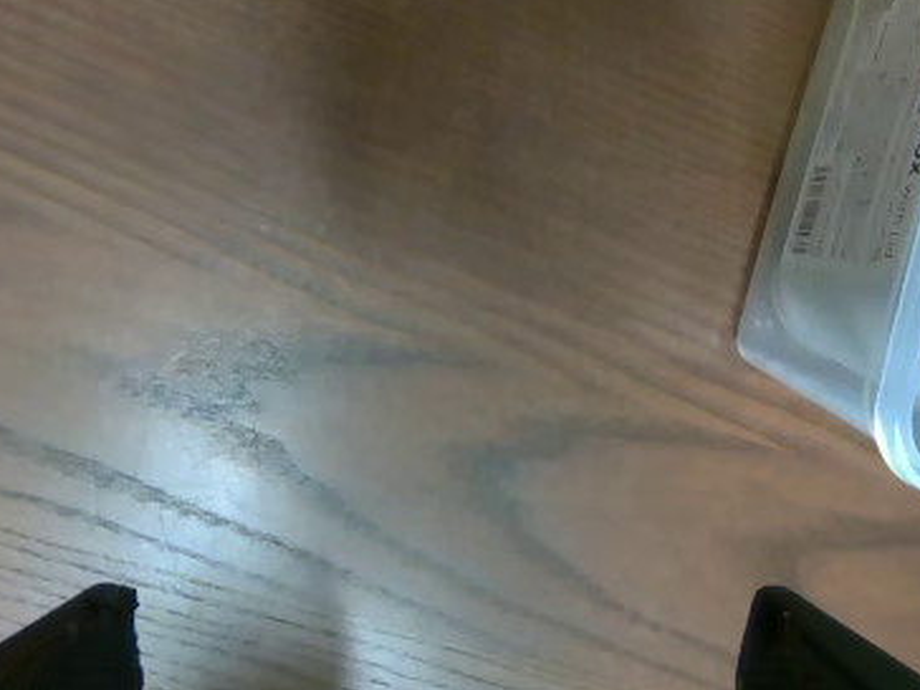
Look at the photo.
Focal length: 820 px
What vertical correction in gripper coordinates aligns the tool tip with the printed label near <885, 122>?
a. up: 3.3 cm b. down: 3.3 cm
a
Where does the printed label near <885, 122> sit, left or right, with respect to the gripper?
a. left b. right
b
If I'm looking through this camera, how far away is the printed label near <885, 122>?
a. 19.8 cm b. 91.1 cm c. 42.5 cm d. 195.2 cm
a
